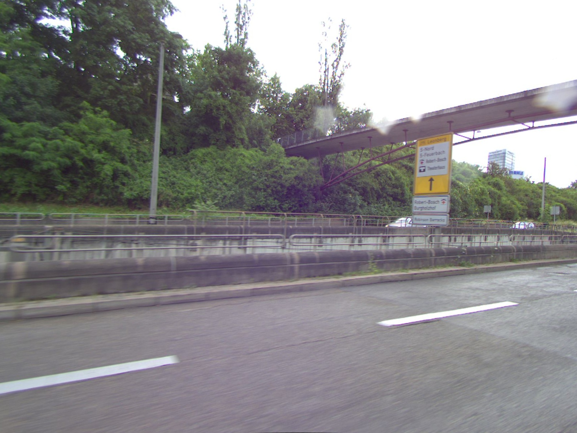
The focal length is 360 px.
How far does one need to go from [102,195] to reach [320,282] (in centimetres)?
2012

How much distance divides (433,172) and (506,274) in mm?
3848

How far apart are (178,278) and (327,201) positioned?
2695cm

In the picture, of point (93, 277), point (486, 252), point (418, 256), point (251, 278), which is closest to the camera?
point (93, 277)

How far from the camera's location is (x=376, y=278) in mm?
9142

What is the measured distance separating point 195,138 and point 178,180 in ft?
23.8

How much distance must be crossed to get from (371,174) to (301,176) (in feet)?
32.3

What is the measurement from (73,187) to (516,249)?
81.9 feet

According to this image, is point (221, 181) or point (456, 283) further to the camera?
point (221, 181)

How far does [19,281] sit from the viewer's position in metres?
5.82

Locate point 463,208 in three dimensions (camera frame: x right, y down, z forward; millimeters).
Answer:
(22936, -989, 45628)

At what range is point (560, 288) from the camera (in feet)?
27.0

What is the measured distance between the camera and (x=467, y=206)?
45.3 meters

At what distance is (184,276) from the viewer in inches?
281

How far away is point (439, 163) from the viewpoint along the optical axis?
11.9m

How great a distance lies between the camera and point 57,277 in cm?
607

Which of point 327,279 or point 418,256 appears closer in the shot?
point 327,279

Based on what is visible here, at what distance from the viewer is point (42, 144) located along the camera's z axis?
74.2 ft

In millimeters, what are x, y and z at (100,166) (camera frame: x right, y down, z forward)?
(-11833, -3023, 22873)

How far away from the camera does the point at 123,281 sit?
6.55 m

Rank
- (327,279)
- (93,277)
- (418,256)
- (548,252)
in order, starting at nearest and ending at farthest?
(93,277) → (327,279) → (418,256) → (548,252)

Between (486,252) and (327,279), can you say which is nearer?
(327,279)

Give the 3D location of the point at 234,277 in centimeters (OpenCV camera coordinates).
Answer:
(-115, 125, 764)
